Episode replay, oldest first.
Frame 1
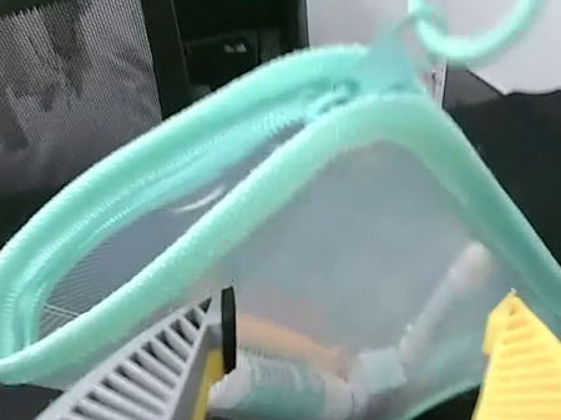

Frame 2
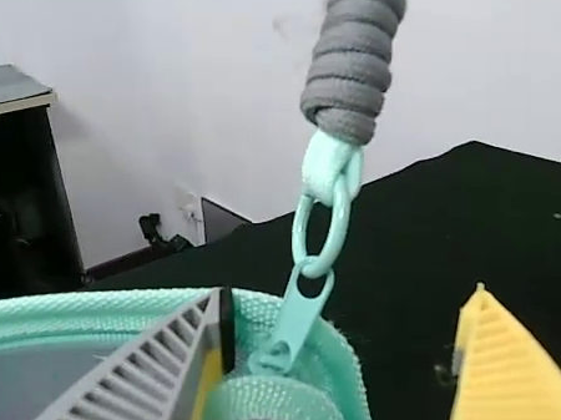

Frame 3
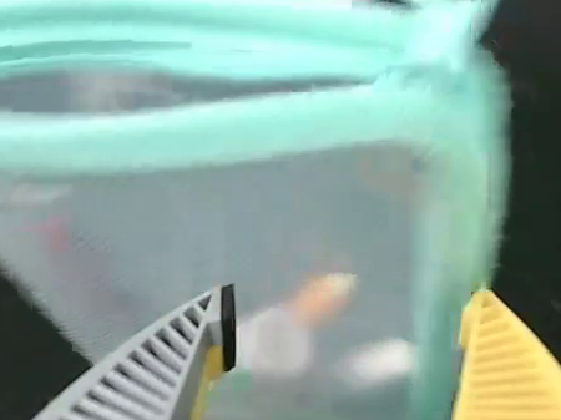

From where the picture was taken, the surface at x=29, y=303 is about 340 millimetres away.
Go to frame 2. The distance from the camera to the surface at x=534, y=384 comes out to 98 millimetres.
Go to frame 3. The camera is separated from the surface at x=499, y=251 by 343 millimetres.
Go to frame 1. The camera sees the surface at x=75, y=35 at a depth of 513 millimetres.
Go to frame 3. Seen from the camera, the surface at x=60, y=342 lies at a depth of 317 millimetres.
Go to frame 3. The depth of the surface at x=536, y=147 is 412 millimetres.
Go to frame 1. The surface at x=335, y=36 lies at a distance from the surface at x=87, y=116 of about 1451 millimetres.
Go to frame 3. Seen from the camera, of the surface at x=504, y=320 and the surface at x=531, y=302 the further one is the surface at x=531, y=302.
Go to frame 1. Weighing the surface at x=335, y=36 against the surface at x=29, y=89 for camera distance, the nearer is the surface at x=29, y=89.
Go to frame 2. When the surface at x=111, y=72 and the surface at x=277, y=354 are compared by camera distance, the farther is the surface at x=111, y=72.
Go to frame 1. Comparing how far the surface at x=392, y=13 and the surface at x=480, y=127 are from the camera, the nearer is the surface at x=480, y=127.
